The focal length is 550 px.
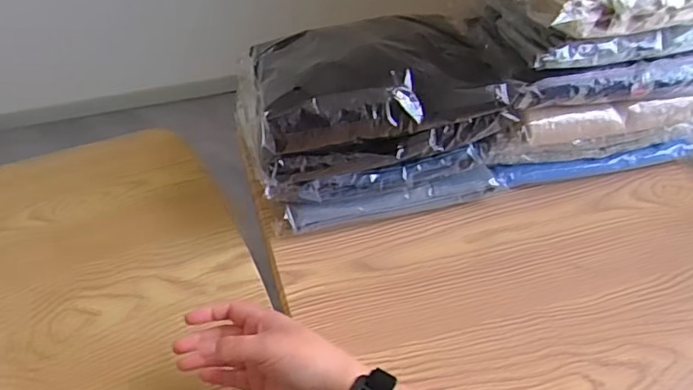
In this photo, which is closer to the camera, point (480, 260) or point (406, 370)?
point (406, 370)

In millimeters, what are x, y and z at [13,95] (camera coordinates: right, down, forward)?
(-1220, -364, 1957)

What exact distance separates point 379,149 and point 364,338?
0.196 metres

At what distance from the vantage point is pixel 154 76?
213.8 centimetres

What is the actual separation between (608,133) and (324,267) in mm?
363

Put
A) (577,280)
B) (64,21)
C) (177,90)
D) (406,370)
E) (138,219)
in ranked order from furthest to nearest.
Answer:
(177,90) > (64,21) > (138,219) > (577,280) > (406,370)

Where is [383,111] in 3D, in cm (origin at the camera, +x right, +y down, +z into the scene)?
(3.7, -8.3, 54.9)

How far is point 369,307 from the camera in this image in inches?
21.88

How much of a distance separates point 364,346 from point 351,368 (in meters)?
0.112

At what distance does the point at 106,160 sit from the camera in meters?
0.717

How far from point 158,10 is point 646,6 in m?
1.950

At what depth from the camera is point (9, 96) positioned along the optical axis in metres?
1.952

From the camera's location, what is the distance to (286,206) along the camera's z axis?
1.976 feet

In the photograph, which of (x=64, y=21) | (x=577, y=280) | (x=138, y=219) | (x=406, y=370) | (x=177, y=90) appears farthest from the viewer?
(x=177, y=90)

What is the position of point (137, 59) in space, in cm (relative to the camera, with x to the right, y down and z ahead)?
(-82.5, -53.3, 212.1)

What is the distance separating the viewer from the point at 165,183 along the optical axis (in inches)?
27.20

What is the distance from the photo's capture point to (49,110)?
202.4 cm

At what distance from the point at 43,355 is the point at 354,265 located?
31.8 centimetres

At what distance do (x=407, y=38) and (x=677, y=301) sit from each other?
39.4 cm

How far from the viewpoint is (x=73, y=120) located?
2073mm

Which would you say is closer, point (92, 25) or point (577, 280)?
point (577, 280)

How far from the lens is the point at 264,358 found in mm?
413
